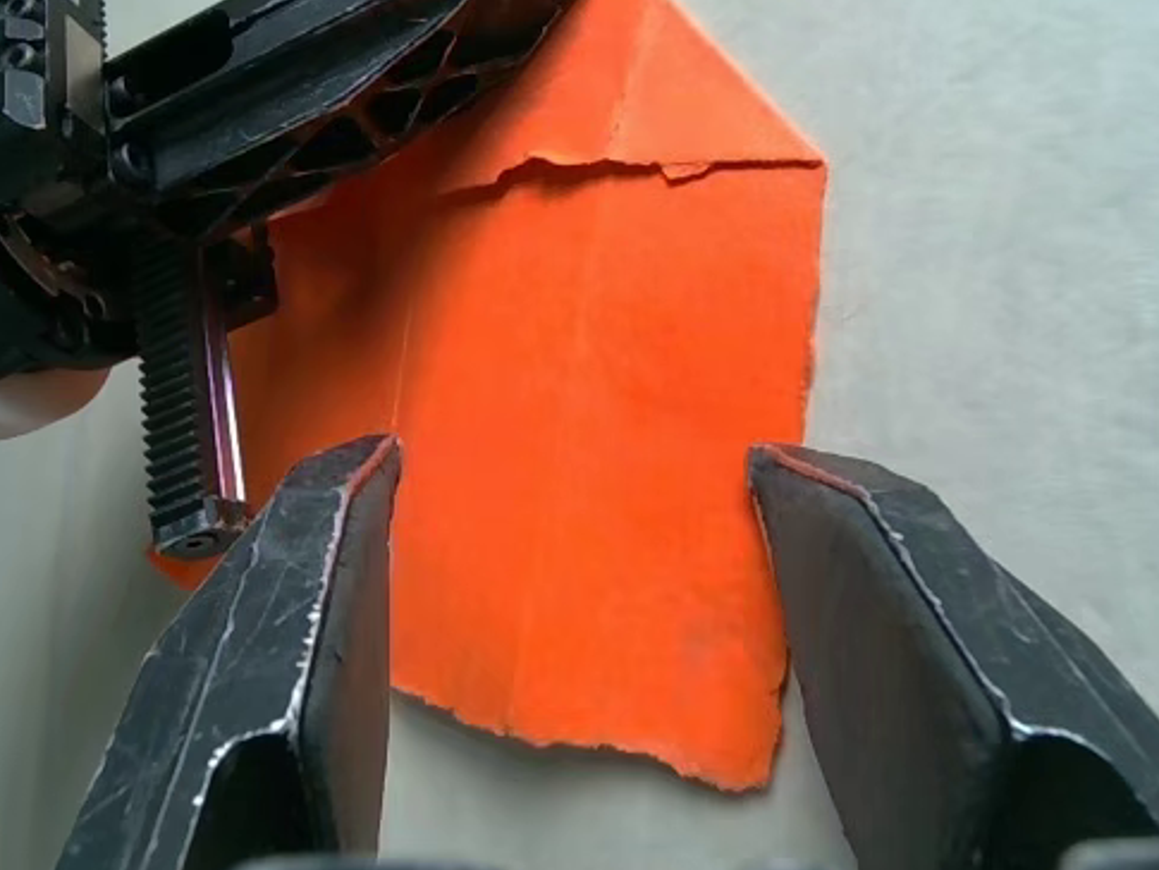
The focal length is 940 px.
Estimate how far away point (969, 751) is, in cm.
6.0
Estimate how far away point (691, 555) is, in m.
0.11
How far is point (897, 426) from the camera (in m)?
0.10
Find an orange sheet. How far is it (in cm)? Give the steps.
Pixel: (565, 295)
Edges: (491, 726), (549, 45)
Span in the image = √((549 - 491)² + (726 - 45)²) = 683 px
Actual span ≈ 9.4 cm
Depth = focal length × actual span / span in the image = 940 × 9.4 / 683 = 12.9 cm
